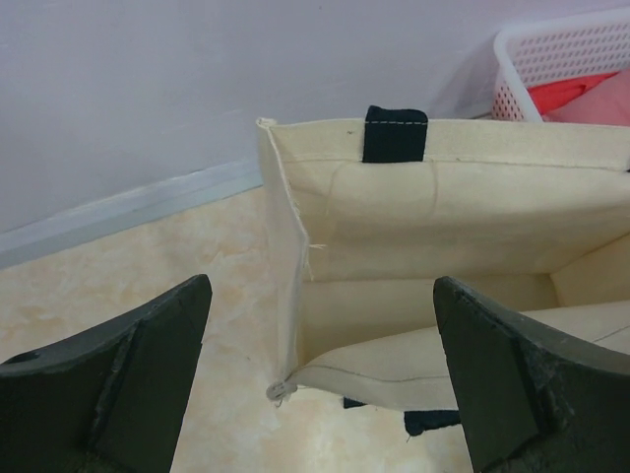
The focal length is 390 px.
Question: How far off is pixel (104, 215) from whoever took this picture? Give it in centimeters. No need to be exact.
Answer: approximately 45 cm

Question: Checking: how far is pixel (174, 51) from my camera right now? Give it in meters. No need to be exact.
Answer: approximately 0.31 m

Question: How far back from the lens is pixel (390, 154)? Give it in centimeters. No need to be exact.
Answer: approximately 23 cm

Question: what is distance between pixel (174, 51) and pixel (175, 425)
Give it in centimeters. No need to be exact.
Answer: approximately 30 cm

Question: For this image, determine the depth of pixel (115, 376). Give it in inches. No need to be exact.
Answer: approximately 3 in

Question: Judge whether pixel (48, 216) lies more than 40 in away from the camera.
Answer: nope

